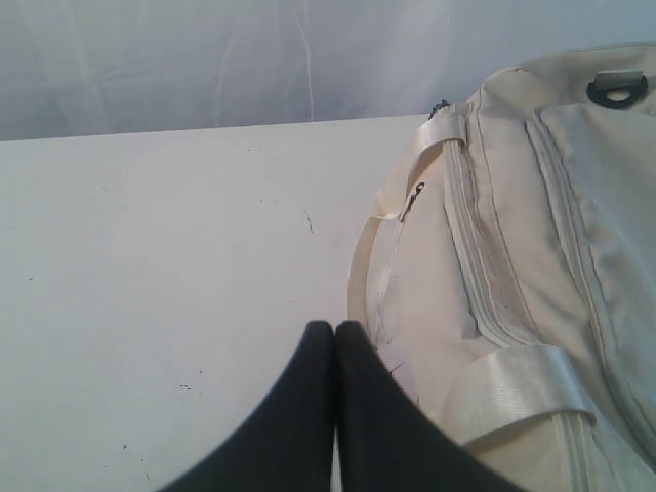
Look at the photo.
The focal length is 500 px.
Check if the surface at (597, 81) is closer to camera than the surface at (357, 69). True or false?
true
Check if the surface at (265, 221) is closer to camera than the surface at (422, 139). True or false?
false
Check if the surface at (365, 193) is closer to camera than the surface at (414, 265). True or false?
false
What distance is there between the surface at (357, 69) and the surface at (597, 81)? Answer in a sentence.
The distance separating the surface at (357, 69) and the surface at (597, 81) is roughly 38.2 cm.
